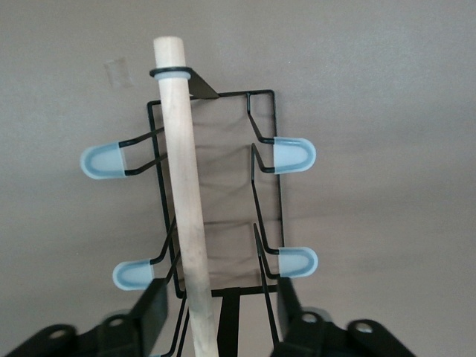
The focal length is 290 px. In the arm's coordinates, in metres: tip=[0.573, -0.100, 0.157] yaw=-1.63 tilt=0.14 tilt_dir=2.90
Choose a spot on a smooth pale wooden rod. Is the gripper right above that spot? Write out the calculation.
Smooth pale wooden rod: at (169, 47)
Going straight down, the gripper lands at: (234, 204)
Gap right in the picture ≈ -0.018 m
Gap up in the picture ≈ 0.127 m
Picture right, in the arm's axes = (cos(yaw), sin(yaw)) = (cos(-1.63), sin(-1.63)) = (-0.059, -0.998)
Picture up, in the arm's axes = (-sin(yaw), cos(yaw)) = (0.998, -0.059)
Move = gap right · picture right + gap up · picture up = -0.018 · (-0.059, -0.998) + 0.127 · (0.998, -0.059) = (0.128, 0.010) m
New position = tip + move = (0.573, -0.100) + (0.128, 0.010) = (0.701, -0.090) m
Distance to move = √(0.128² + 0.010²) = 0.128 m
Lined up (within 0.02 m)? 0.128 ≥ 0.02, so no
